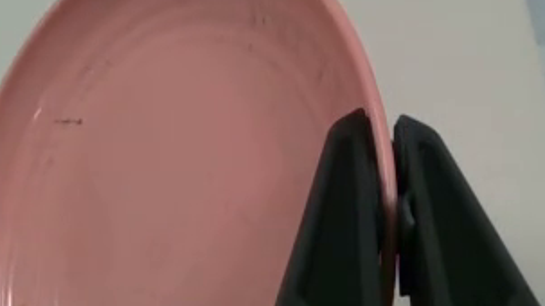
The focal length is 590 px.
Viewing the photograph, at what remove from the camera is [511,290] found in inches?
2.98

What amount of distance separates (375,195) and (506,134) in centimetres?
30.9

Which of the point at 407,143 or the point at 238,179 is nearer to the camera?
the point at 407,143

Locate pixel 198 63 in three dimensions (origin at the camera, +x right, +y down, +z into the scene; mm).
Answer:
(-19, -24, 162)

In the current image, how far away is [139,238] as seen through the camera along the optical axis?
168mm

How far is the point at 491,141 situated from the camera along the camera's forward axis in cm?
37.0

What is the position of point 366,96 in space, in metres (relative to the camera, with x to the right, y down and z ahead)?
(0.018, -0.011, 0.110)

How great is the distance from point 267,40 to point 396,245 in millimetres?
69

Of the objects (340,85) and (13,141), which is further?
(13,141)

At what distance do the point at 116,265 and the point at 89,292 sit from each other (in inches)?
0.48

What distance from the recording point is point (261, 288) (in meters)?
0.140

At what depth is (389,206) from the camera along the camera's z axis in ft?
0.324

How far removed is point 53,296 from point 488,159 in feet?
0.892

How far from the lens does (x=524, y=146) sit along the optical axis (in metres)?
0.361

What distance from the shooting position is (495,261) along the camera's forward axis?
0.080m

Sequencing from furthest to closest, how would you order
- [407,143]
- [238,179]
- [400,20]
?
[400,20] → [238,179] → [407,143]

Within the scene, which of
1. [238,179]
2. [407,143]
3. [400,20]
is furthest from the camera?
[400,20]

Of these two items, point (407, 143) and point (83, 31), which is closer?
point (407, 143)

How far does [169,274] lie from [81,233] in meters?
0.035

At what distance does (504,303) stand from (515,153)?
1.022 ft

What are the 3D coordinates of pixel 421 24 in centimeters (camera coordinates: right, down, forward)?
(12.3, -10.6, 47.0)

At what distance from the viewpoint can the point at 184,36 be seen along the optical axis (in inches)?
6.47

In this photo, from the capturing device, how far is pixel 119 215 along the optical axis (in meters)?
0.173
